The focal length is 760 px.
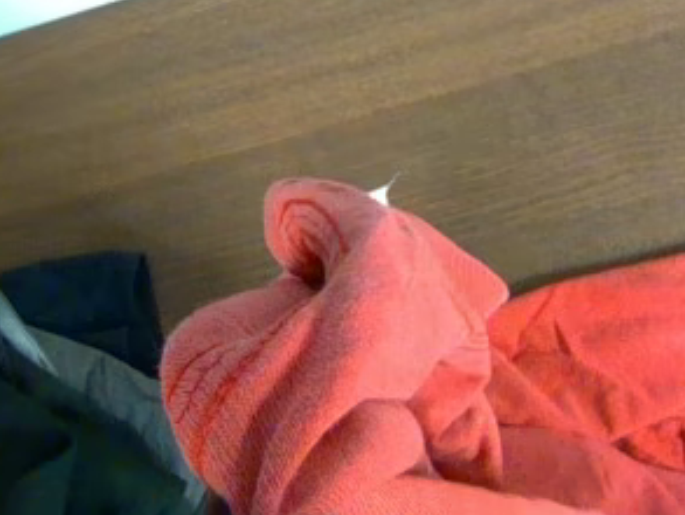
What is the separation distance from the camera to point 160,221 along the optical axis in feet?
1.703

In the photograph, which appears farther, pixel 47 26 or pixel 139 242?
pixel 47 26

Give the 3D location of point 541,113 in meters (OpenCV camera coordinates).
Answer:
(0.131, -0.096, 0.521)

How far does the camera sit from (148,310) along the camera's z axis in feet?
1.617

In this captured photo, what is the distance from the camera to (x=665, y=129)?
51.3 cm

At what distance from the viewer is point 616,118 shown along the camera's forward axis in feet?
1.695

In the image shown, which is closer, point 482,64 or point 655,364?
point 655,364

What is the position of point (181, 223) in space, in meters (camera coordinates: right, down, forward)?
(-0.113, -0.023, 0.518)

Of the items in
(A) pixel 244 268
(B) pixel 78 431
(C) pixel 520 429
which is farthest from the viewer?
(A) pixel 244 268

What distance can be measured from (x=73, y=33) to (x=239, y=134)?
16.0 centimetres

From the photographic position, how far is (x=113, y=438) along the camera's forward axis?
1.350ft

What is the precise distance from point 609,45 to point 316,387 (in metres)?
0.499

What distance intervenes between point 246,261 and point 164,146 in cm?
10.6

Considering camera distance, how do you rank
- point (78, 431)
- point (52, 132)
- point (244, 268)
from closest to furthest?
point (78, 431)
point (244, 268)
point (52, 132)

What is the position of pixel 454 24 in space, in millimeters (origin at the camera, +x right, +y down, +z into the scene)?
(77, -164, 541)

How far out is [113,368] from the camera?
459 mm

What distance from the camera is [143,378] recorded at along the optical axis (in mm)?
454

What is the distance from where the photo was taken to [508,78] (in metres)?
0.529

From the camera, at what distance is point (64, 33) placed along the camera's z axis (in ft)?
1.844

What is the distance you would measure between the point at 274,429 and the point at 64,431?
0.327m

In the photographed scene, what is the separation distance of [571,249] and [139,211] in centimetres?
28.9

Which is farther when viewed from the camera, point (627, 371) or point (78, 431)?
point (627, 371)

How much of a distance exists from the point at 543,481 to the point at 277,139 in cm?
27.6
